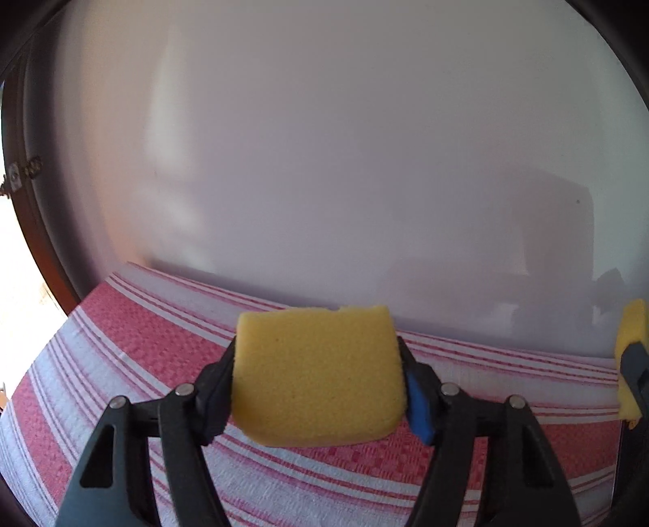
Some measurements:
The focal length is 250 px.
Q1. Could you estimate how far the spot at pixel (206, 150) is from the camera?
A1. Roughly 17.4 cm from the viewpoint.

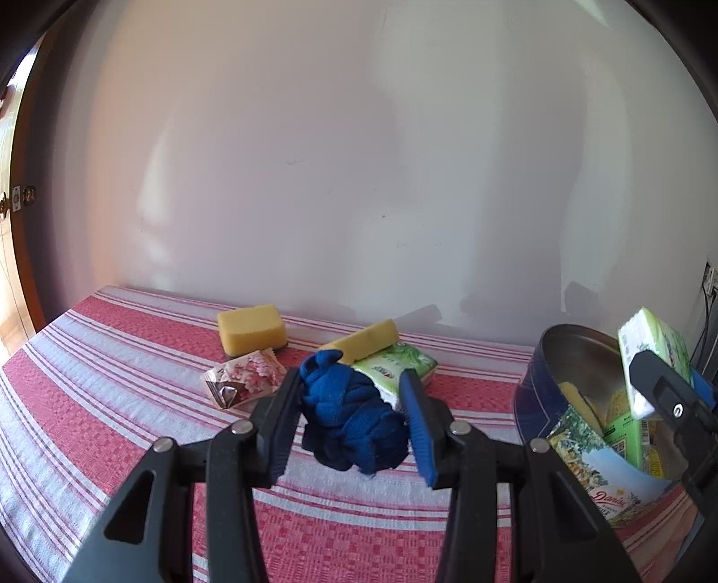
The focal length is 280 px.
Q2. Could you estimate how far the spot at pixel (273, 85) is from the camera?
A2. Roughly 23.3 cm from the viewpoint.

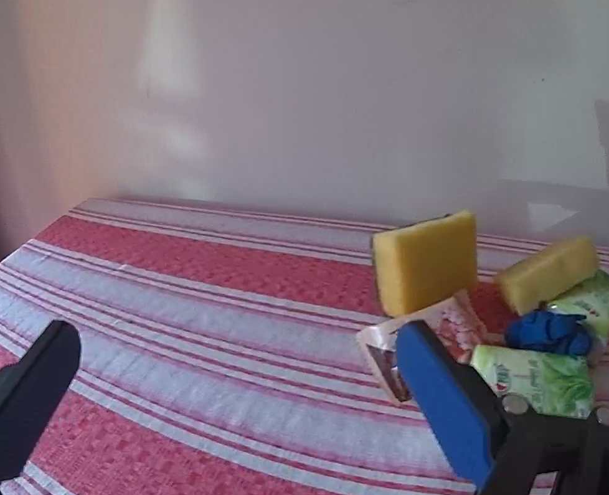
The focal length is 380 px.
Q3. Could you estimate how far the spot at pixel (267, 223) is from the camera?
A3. Roughly 34.1 cm from the viewpoint.

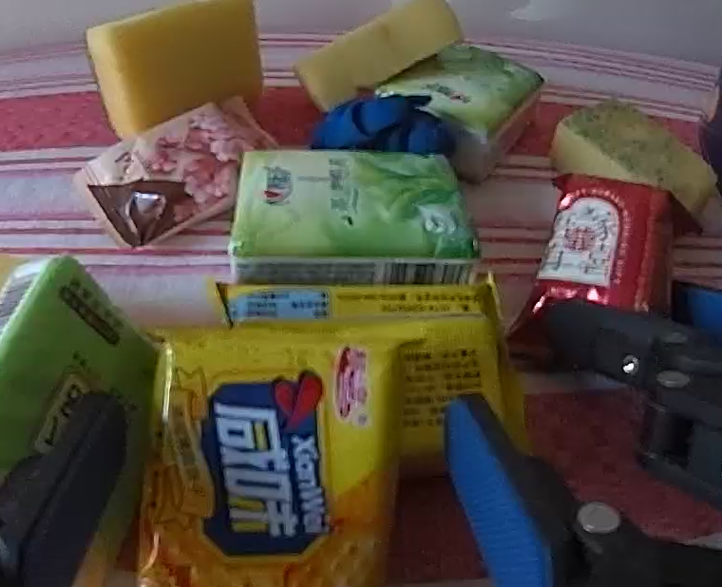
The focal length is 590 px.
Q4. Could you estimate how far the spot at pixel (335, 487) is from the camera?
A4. Roughly 10.7 cm from the viewpoint.

